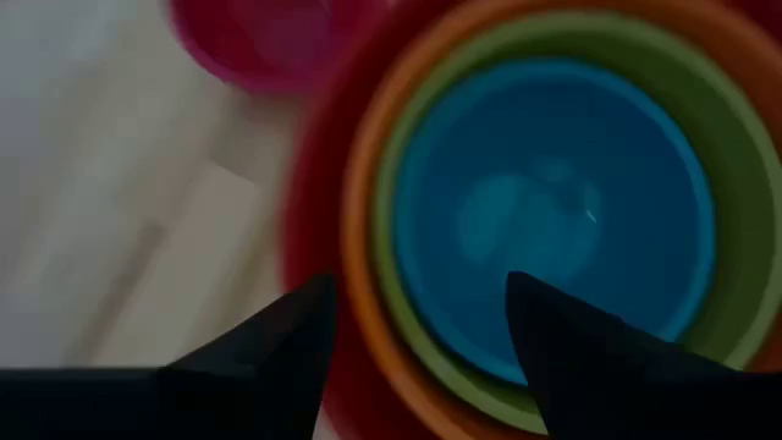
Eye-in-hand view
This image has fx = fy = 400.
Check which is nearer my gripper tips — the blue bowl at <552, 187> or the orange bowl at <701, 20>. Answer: The blue bowl — that one's closer.
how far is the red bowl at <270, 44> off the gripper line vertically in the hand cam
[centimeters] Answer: Looks like 7.7 centimeters up.
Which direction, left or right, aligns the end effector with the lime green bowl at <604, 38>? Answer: Easy: right.
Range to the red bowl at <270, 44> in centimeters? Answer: Estimated at 24.8 centimeters.
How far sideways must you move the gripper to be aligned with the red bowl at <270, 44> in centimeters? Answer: For the red bowl at <270, 44>: 8.9 centimeters to the left.
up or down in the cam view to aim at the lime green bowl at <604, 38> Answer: Go up.
